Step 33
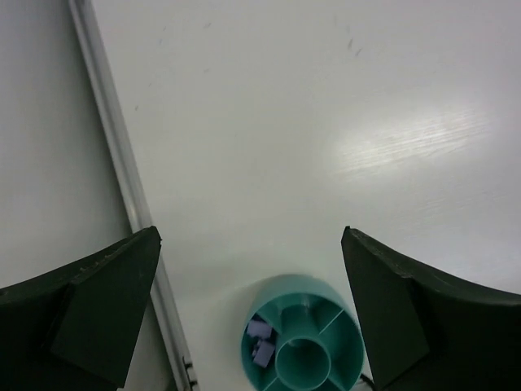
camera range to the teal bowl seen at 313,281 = 16.6 in.
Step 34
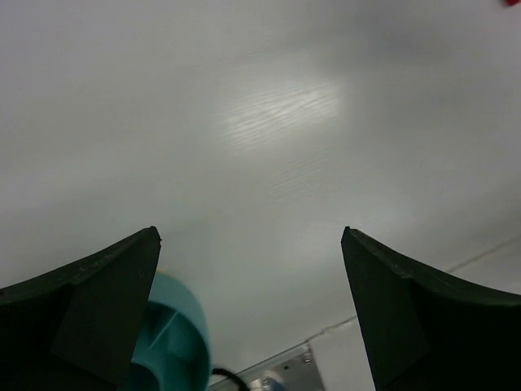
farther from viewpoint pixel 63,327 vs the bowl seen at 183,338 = The bowl seen at 183,338.
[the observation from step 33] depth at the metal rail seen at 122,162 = 19.8 in.
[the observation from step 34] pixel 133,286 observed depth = 4.8 in.
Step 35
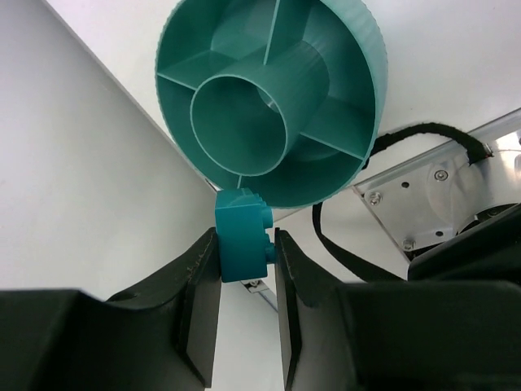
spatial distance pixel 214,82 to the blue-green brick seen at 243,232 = 3.6 in.
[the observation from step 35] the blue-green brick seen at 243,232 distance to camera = 5.2 in.
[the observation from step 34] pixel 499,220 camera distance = 18.9 in.
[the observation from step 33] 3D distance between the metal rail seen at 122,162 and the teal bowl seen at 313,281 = 13.5 in.
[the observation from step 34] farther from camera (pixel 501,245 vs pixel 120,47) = Pixel 501,245.
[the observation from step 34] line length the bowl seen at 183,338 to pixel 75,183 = 8.3 in.
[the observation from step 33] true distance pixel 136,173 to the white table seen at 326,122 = 11.5 in.
